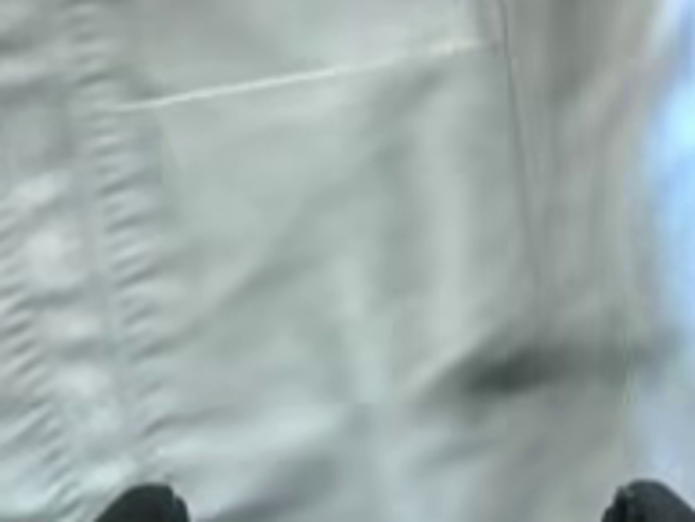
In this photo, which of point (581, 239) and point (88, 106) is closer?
point (88, 106)

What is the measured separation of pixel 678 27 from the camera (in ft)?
0.699

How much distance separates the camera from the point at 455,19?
0.204 m

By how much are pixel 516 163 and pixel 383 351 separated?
0.141 feet

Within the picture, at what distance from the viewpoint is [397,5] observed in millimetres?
201

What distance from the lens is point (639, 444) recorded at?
24.0 centimetres

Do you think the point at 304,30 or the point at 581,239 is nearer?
the point at 304,30

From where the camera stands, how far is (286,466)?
0.739 ft

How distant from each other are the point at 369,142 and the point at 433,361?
0.148 ft

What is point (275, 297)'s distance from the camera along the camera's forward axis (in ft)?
0.703

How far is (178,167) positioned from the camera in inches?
7.99

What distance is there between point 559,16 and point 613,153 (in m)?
0.029

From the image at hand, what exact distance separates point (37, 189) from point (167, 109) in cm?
2.5

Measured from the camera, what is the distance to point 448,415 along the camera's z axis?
0.229 m

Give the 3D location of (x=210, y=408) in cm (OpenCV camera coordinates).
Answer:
(-2.5, 2.6, 21.9)

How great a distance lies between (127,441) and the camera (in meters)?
0.217

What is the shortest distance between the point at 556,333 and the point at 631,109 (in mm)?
46

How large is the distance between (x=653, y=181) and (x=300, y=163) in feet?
0.225

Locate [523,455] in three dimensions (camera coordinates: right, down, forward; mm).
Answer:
(35, 38, 235)

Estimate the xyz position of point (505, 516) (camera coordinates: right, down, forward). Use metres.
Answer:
(0.032, 0.050, 0.239)
